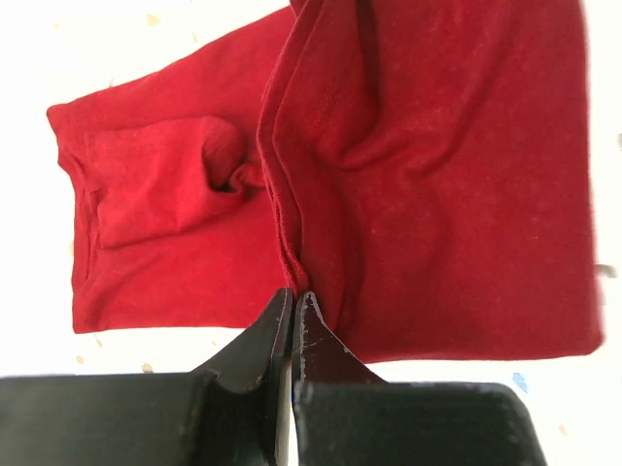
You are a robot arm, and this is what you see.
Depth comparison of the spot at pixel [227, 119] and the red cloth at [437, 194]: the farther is the spot at pixel [227, 119].
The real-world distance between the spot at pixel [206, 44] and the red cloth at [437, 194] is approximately 0.234 m.
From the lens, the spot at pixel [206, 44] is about 0.310 m away.
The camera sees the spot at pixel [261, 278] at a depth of 0.287 m.
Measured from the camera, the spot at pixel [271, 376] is 0.073 m away.
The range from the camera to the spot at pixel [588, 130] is 0.181 m.
